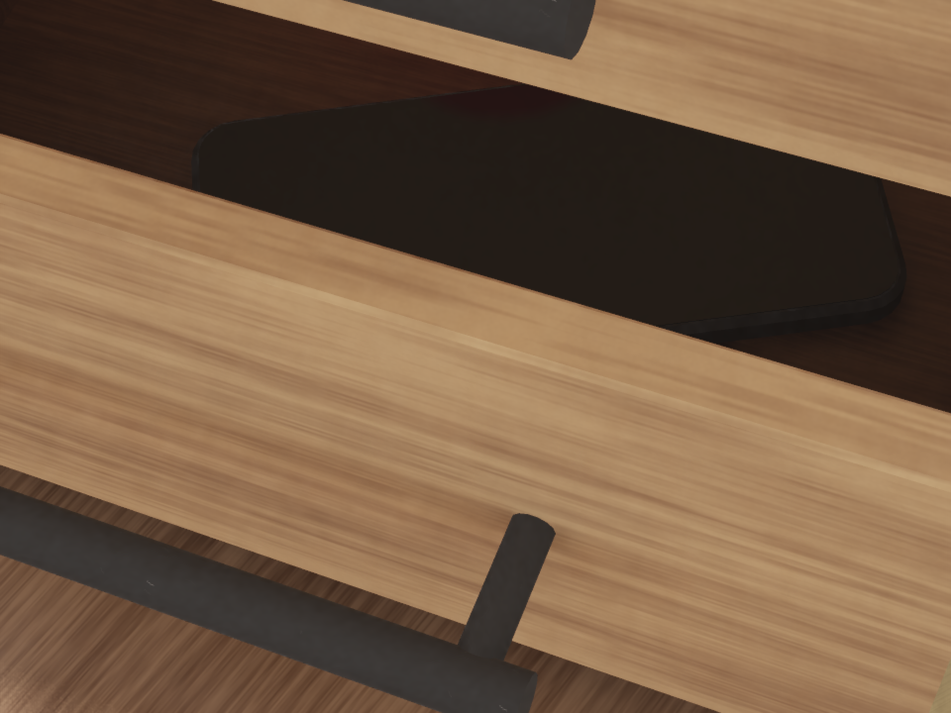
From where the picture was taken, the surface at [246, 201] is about 40.8 centimetres away.
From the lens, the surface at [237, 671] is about 38.1 centimetres away.
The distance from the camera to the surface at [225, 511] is 36.1 centimetres.
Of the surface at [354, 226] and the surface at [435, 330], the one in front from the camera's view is the surface at [435, 330].
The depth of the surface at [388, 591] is 36.3 centimetres.
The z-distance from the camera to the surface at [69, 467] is 37.4 centimetres.
